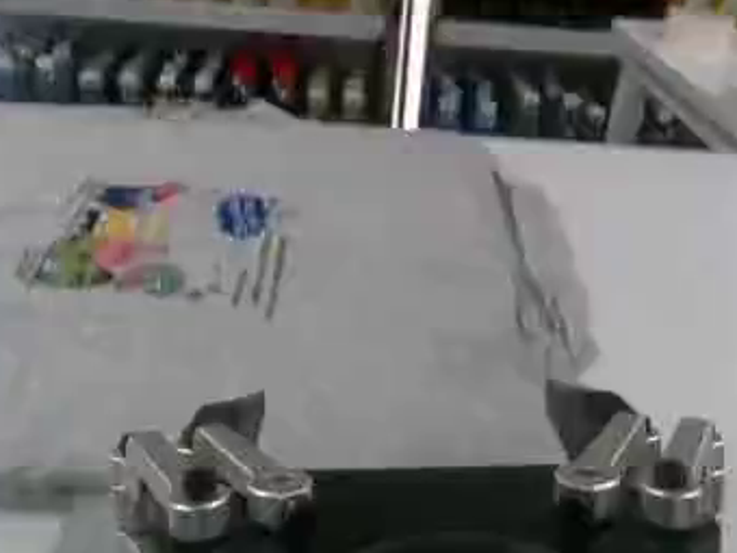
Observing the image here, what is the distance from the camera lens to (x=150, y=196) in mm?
434

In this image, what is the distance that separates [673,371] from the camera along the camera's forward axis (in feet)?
1.08

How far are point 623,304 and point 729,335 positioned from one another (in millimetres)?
53

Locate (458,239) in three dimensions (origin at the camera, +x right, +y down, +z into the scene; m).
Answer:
(0.052, -0.022, 0.413)

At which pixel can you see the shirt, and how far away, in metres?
(18, 319), 0.334 metres

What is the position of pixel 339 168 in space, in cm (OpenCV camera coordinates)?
(-1.9, -7.2, 47.8)

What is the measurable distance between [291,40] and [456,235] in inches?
40.90

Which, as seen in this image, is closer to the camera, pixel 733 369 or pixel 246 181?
pixel 733 369

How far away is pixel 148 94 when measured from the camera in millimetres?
1330

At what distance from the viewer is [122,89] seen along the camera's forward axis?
1312 mm

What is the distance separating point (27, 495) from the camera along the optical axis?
0.859ft

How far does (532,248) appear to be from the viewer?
0.41 metres

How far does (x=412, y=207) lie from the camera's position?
1.447ft

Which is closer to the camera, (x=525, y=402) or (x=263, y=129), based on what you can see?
(x=525, y=402)

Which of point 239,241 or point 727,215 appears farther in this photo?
point 727,215

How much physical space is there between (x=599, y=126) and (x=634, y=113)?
17.1cm

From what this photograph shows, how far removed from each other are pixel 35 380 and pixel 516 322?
0.22m

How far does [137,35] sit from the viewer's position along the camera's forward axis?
1362 millimetres
